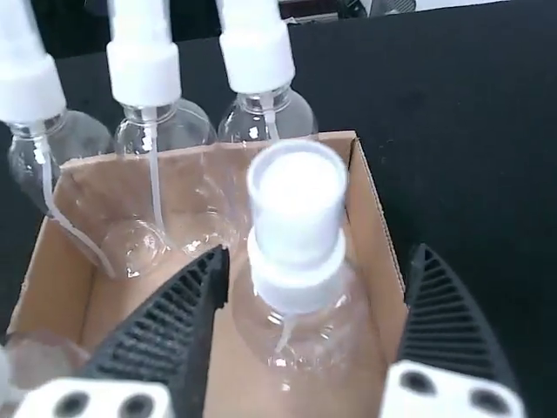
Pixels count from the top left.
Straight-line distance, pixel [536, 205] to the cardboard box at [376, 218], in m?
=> About 0.12 m.
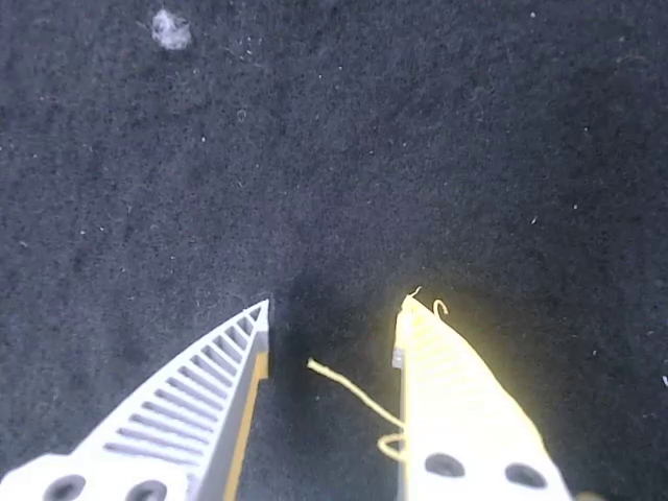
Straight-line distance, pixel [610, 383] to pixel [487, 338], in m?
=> About 0.04 m.
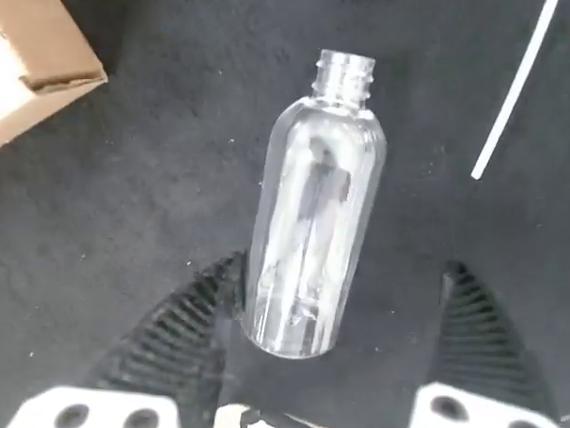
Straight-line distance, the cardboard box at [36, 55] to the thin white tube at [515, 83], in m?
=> About 0.16 m.
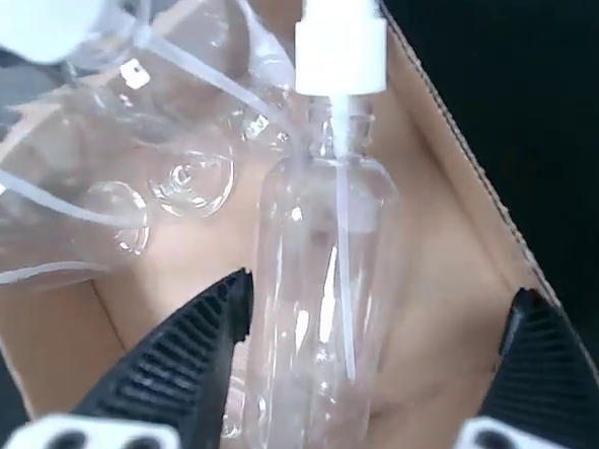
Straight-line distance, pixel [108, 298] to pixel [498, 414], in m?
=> About 0.17 m.
